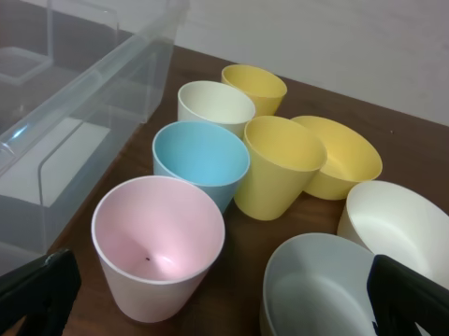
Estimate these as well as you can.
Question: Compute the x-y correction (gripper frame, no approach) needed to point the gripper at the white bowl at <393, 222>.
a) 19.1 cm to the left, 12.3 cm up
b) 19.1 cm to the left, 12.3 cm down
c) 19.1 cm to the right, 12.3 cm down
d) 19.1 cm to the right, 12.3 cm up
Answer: c

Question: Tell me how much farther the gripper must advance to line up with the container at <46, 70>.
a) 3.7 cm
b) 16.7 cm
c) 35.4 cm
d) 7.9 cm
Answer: c

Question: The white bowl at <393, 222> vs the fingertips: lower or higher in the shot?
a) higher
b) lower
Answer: a

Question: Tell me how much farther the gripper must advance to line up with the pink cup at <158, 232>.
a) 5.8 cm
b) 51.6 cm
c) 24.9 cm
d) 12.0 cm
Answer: d

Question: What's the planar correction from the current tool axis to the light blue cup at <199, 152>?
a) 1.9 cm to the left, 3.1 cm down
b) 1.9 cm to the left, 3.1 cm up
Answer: a

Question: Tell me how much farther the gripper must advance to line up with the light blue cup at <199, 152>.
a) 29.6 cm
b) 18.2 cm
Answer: b

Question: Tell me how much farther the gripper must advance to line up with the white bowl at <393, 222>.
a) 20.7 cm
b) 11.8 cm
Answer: a

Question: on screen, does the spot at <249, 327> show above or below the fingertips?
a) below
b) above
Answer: a

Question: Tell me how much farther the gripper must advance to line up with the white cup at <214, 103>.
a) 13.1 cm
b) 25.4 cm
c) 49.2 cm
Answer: b

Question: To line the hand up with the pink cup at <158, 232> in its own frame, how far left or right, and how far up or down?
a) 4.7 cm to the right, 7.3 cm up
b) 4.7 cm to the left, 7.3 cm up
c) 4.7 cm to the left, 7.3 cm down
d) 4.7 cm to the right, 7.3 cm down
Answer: c

